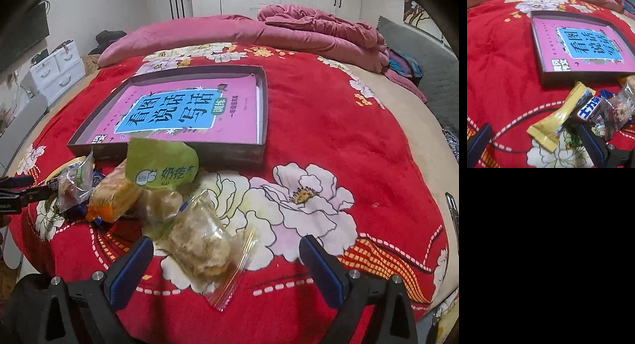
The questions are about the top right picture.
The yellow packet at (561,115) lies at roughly 11.7 centimetres from the camera.
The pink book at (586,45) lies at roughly 23.1 centimetres from the camera.
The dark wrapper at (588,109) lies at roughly 12.0 centimetres from the camera.
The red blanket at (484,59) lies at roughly 17.5 centimetres from the camera.
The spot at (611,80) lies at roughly 18.8 centimetres from the camera.
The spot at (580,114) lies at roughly 11.6 centimetres from the camera.
